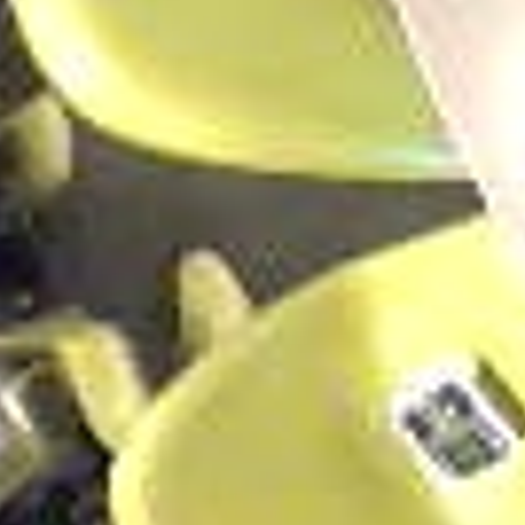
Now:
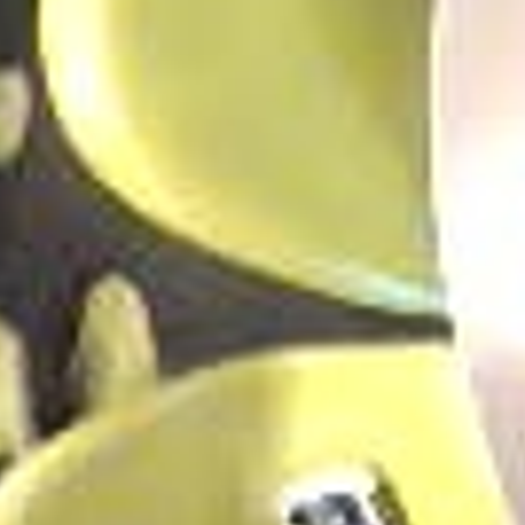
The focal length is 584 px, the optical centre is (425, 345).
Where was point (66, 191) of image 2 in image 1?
[124, 183]
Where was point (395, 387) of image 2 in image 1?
[469, 267]
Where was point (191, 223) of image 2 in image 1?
[219, 149]
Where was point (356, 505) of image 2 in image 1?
[463, 392]
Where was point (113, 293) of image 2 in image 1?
[198, 269]
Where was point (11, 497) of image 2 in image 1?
[134, 458]
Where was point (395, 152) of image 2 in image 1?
[392, 23]
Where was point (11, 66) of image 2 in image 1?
[39, 92]
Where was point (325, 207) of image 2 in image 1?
[335, 93]
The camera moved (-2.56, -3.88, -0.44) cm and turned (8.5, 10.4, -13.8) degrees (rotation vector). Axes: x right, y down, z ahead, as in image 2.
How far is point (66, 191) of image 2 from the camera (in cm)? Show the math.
Same point in image 1: (124, 183)
Lens distortion: too large to triangulate
Estimated depth ≈ 181.6 cm
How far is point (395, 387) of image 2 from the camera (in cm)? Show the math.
Same point in image 1: (469, 267)
Lens distortion: small
Corrected for the turn = (469, 267) rotated by (-8.5, -10.4, 13.8) degrees = (370, 353)
Shift in y = 353 − 387 = -34 px
Pixels from centre = 353 − 345 = 8 px
Depth = (focal length × move down − pixels from centre × move ahead) / shift = (584 × (-3.88) − 8 × (-0.44)) / (-34) = (-2265.92 − (-3.52)) / (-34) = -2262.4 / (-34) = 66.5 cm
